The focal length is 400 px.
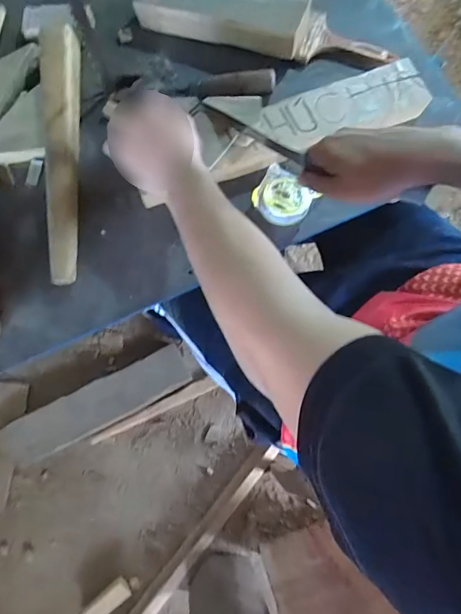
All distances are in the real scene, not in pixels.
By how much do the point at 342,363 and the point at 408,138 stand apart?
0.242 metres

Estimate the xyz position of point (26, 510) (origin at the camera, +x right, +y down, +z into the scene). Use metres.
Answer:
(-0.560, 0.546, 1.069)

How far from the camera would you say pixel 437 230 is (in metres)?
0.540

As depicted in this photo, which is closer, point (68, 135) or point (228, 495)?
point (68, 135)

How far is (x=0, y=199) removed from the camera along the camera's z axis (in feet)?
1.691

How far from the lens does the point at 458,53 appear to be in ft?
4.796

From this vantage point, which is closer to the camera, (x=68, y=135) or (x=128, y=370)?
(x=68, y=135)

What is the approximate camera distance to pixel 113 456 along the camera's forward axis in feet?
3.682

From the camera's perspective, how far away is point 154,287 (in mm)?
502

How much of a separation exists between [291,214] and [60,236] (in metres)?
0.291

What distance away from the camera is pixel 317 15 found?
0.564m

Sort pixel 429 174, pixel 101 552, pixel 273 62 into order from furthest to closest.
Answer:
pixel 101 552 > pixel 273 62 > pixel 429 174

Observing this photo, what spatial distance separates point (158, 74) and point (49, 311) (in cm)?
37.6

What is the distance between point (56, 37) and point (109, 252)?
1.023 ft

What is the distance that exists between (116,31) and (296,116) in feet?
1.026

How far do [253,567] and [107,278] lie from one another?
89.8cm

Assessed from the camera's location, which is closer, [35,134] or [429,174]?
[429,174]

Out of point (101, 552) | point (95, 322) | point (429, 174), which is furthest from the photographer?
point (101, 552)

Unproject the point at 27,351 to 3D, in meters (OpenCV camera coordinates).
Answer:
(-0.247, 0.052, 0.470)

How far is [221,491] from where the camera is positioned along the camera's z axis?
1116mm

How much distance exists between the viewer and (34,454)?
3.613ft

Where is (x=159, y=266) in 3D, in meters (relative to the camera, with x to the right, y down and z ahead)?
(-0.094, -0.054, 0.505)

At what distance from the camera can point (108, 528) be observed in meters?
1.068
